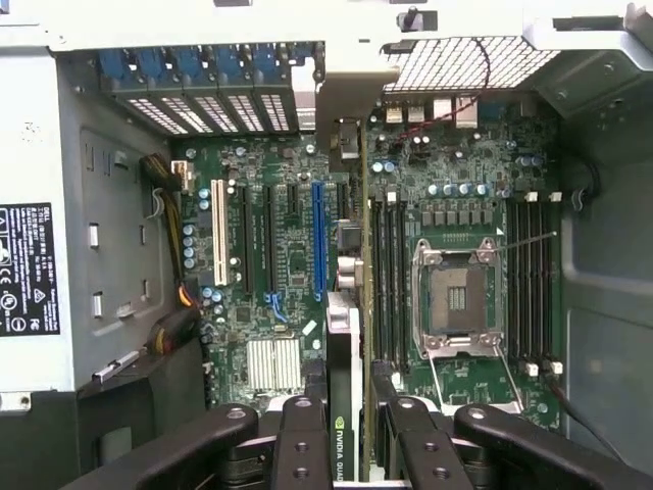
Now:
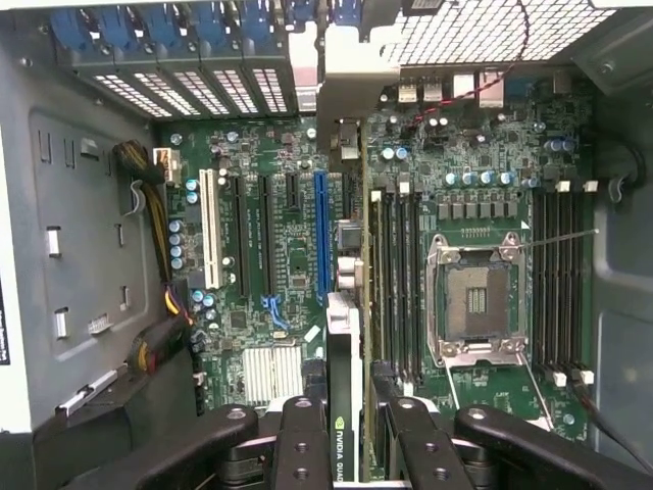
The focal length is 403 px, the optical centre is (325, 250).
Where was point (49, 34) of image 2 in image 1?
[96, 66]
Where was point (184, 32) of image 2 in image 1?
[205, 65]
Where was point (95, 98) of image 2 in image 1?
[127, 118]
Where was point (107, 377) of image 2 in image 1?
[131, 356]
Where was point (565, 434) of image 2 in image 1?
[540, 422]
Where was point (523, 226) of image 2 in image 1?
[498, 232]
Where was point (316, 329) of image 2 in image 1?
[313, 323]
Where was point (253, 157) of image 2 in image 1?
[258, 170]
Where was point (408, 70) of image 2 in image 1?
[394, 96]
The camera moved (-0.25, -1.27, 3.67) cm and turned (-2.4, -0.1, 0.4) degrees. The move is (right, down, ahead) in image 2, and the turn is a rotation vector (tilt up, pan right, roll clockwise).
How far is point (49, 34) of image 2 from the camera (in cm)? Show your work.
Match in image 1: (96, 66)
Lens distortion: small
Corrected for the turn = (96, 66) rotated by (2.4, 0.1, -0.4) degrees = (91, 47)
Parallax in x = 91 − 49 = 42 px
Pixels from centre = 91 − 325 = -234 px
Depth = (focal length × move right − pixels from centre × move ahead) ÷ parallax = (403 × (-0.25) − (-234) × 3.67) ÷ 42 = (-100.75 − (-858.78)) ÷ 42 = 758.03 ÷ 42 = 18.0 cm
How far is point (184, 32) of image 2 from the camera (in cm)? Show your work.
Match in image 1: (205, 65)
Lens distortion: small
Corrected for the turn = (205, 65) rotated by (2.4, 0.1, -0.4) degrees = (202, 45)
Parallax in x = 202 − 184 = 18 px
Pixels from centre = 202 − 325 = -123 px
Depth = (focal length × move right − pixels from centre × move ahead) ÷ parallax = (403 × (-0.25) − (-123) × 3.67) ÷ 18 = (-100.75 − (-451.41)) ÷ 18 = 350.66 ÷ 18 = 19.5 cm
